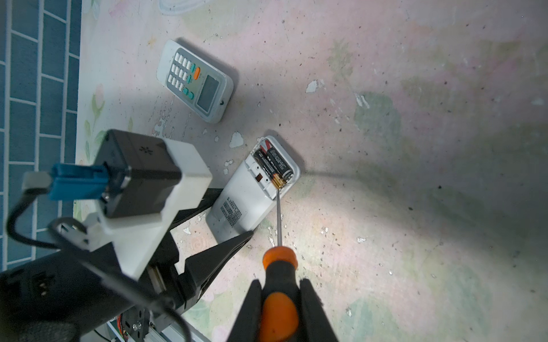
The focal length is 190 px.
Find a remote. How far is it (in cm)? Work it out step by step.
Location: (197, 82)
Opposite edges: (181, 99), (206, 61)
Size in pixels = sqrt((206 - 181)^2 + (99 - 61)^2) = 45 px
Real size ≈ 5.6 cm
Depth = focal length * real size / size in pixels = 190 * 5.6 / 45 = 23.6 cm
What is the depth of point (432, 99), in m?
0.142
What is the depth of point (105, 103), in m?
0.380
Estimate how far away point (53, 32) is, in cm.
44.0
